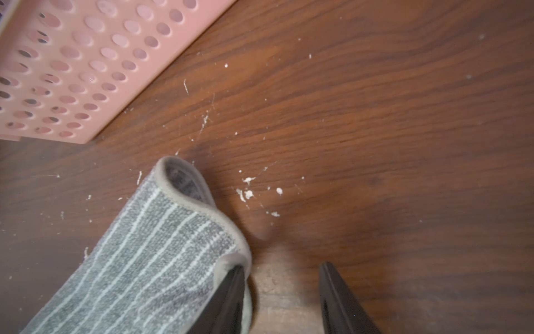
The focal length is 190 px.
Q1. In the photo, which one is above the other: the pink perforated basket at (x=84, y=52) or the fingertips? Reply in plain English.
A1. In the photo, the pink perforated basket at (x=84, y=52) is above the fingertips.

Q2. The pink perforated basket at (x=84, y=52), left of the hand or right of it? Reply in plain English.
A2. left

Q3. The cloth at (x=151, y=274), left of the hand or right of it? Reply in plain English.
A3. left

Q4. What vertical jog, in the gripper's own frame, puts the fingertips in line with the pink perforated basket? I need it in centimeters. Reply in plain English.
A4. That's 9.7 cm up, gripper frame.

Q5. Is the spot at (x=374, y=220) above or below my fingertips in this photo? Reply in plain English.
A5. In the photo, the spot at (x=374, y=220) is above the fingertips.

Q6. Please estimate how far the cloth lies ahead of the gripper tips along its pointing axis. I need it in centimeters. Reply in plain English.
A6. 3.2 cm or so.

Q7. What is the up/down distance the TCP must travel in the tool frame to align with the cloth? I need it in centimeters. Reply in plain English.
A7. Target offset 4.6 cm down.

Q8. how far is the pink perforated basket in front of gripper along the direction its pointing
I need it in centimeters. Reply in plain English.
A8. Close to 9.8 cm.

